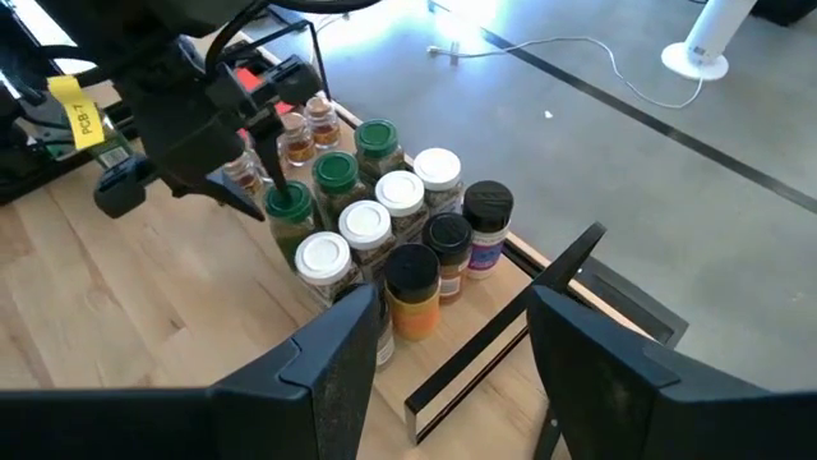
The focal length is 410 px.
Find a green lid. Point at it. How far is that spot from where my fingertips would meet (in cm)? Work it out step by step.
Where the fingertips would meet: pixel (456, 302), depth: about 10.9 cm
Green lid: pixel (375, 133), depth: about 41.8 cm
Forward = object depth - fingertip depth = 41.8 - 10.9 = 30.9 cm
Right of the fingertips: about -5.1 cm
Down from the fingertips: about -11.7 cm
Distance = sqrt(forward^2 + right^2 + down^2) = sqrt(30.9^2 + (-5.1)^2 + (-11.7)^2) = 33.4 cm
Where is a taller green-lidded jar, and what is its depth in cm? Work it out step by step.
Position in the image: (294, 222)
Opposite edges: (270, 230), (316, 218)
Apparent span = sqrt((316 - 270)^2 + (230 - 218)^2) = 48 px
Real span: about 4.3 cm
Depth = focal length * real span / apparent span = 410 * 4.3 / 48 = 36.7 cm
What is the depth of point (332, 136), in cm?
54.7
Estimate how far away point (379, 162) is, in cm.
42.2
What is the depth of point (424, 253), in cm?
33.2
